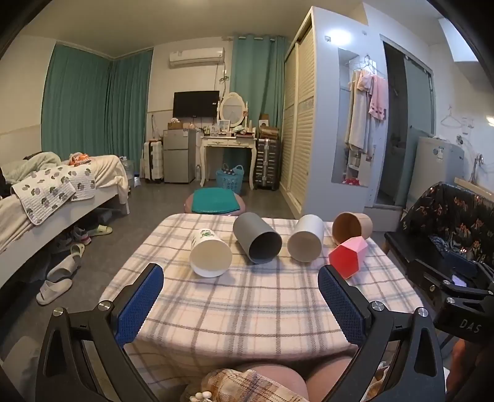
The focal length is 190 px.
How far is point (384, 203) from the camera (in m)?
1.527
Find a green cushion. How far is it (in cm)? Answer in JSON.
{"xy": [215, 200], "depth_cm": 78.7}
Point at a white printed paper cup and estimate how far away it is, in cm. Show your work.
Location: (210, 255)
Edge pixels: (190, 250), (232, 256)
Apparent span = √((232 − 190)² + (256 − 250)²) = 42 px
True span ≈ 7.1 cm
Depth = focal length × true span / apparent span = 190 × 7.1 / 42 = 32.1 cm
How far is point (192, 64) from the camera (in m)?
2.333
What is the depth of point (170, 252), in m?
0.371
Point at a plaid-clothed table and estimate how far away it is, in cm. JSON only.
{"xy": [247, 309], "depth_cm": 25.2}
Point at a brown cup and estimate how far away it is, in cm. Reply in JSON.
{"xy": [352, 227], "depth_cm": 45.0}
